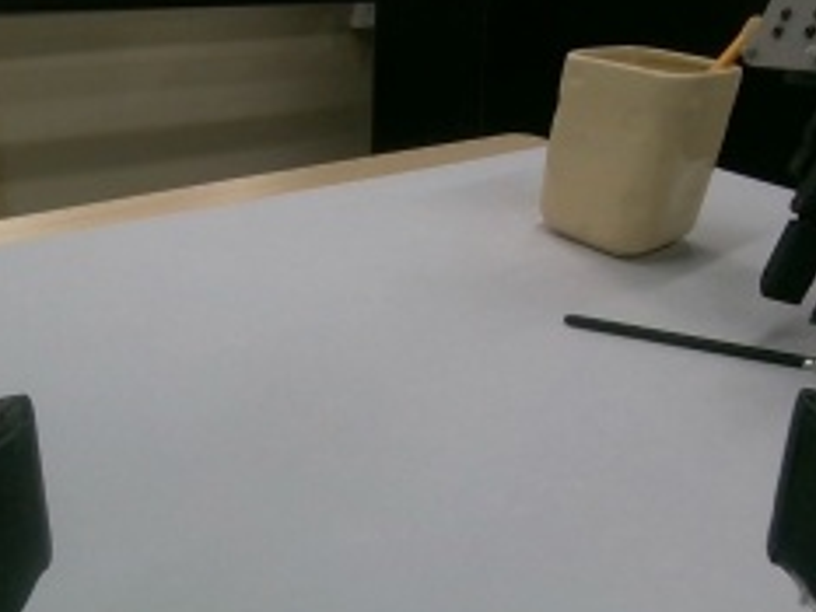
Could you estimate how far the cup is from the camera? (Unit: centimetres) 42.3
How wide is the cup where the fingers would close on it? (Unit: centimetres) 9.7
